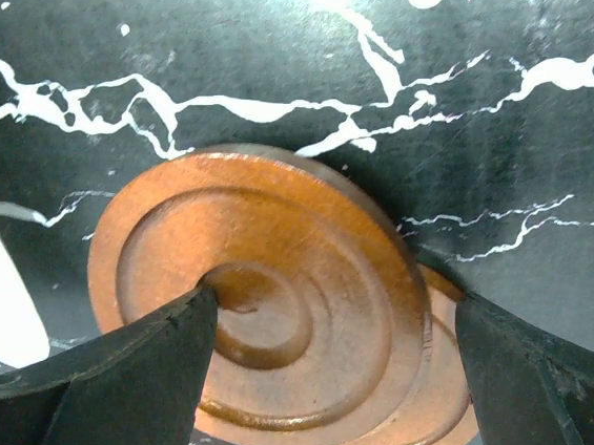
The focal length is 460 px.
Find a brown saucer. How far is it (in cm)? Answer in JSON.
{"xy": [243, 217], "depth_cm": 13.5}
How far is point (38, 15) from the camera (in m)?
0.142
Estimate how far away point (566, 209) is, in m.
0.147
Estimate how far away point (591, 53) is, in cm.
12.5
